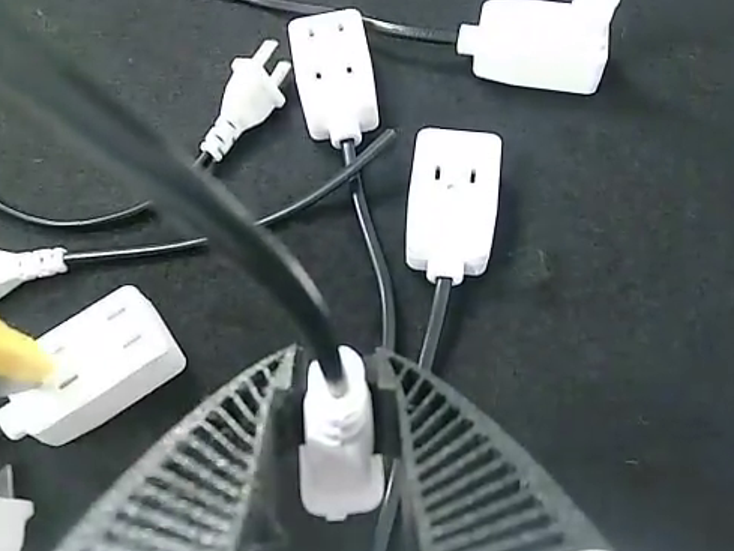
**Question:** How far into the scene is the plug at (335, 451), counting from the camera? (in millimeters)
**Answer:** 120 mm.

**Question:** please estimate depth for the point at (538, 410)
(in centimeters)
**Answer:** 21 cm.

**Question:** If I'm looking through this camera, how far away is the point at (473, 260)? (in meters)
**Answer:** 0.22 m.

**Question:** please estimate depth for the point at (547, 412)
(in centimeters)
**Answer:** 21 cm.

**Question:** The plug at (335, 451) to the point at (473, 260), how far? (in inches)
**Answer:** 4 in.

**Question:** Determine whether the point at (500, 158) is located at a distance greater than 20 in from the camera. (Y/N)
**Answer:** N.

